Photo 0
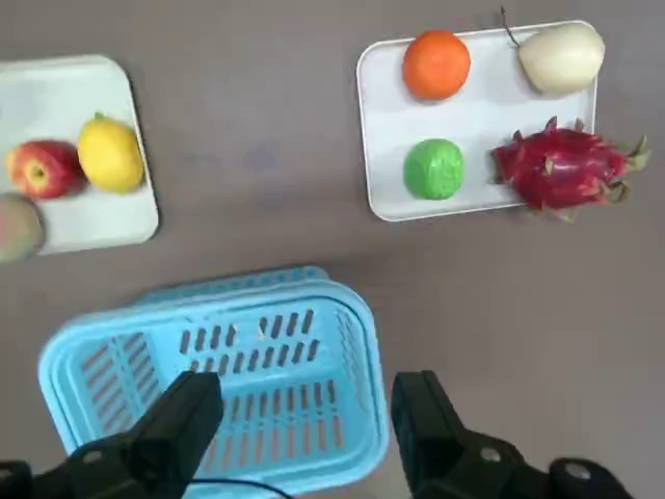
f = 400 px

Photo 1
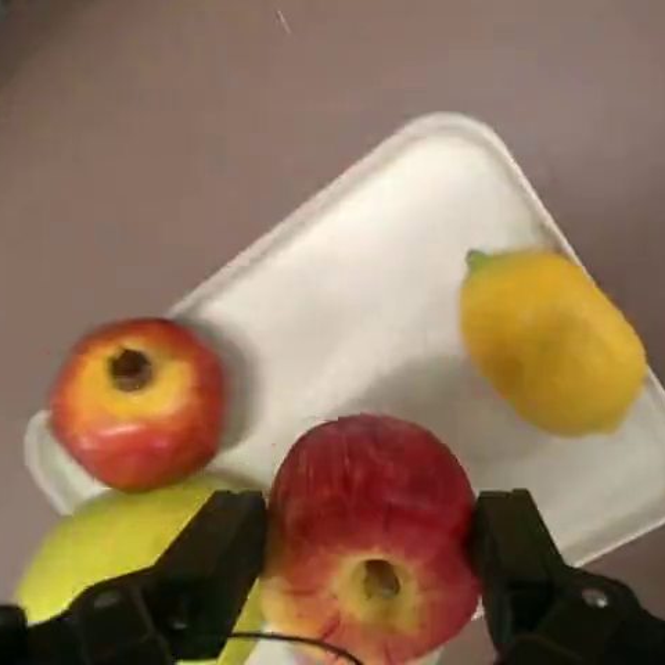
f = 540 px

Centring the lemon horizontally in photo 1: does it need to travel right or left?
left
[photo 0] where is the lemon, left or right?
left
